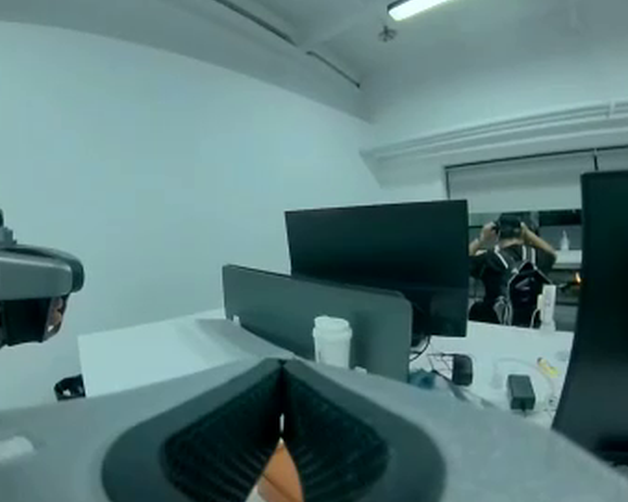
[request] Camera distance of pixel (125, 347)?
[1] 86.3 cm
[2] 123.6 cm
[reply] 1
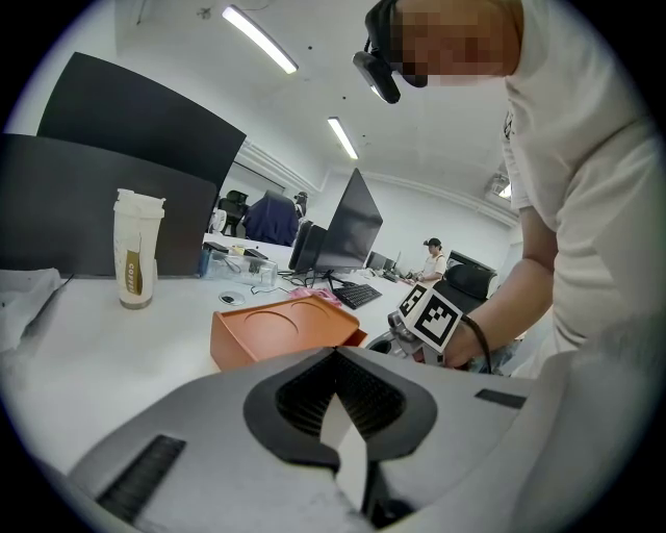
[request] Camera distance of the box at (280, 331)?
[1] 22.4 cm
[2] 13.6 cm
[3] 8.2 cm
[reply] 1
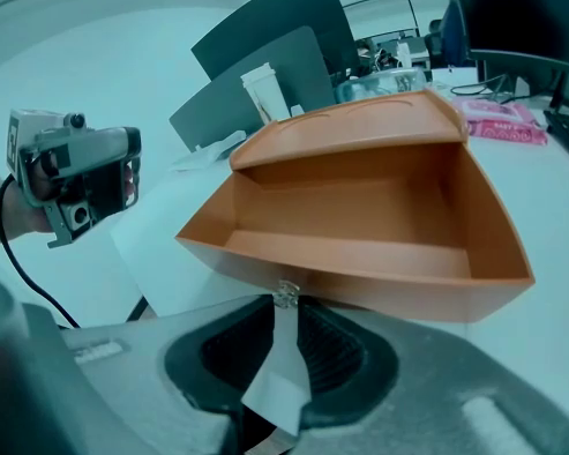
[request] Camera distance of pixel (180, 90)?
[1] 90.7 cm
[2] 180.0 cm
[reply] 1
